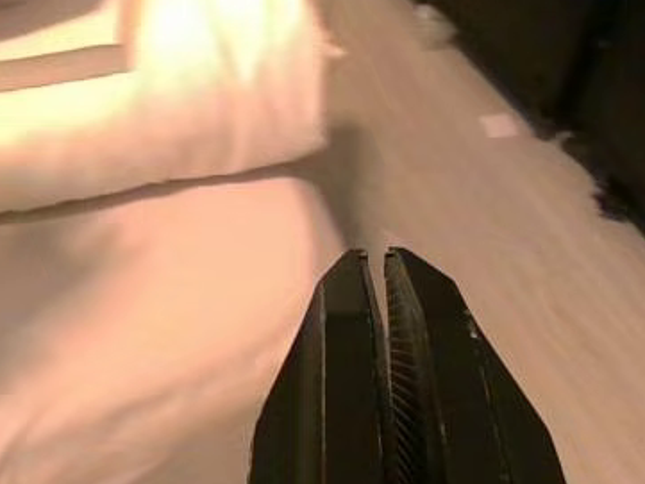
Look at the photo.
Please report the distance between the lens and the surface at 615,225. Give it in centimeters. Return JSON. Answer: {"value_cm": 97.4}
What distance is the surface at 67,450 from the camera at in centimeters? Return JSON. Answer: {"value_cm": 34.2}
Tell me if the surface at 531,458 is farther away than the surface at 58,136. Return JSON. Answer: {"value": false}
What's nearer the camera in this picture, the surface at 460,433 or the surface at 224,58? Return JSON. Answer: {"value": "surface at 460,433"}
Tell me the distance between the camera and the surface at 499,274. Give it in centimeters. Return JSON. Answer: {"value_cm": 92.9}
